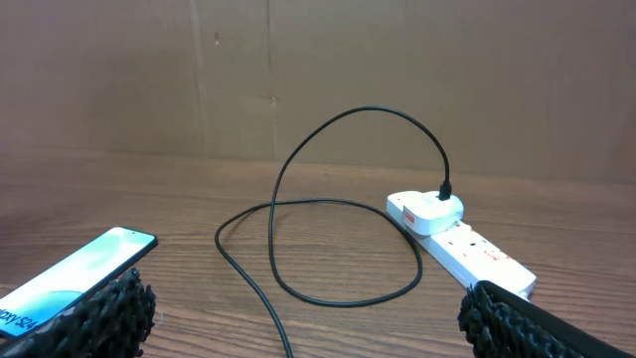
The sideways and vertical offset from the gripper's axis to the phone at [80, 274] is 26 centimetres left and 17 centimetres down.
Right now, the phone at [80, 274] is 37 centimetres from the gripper tips.
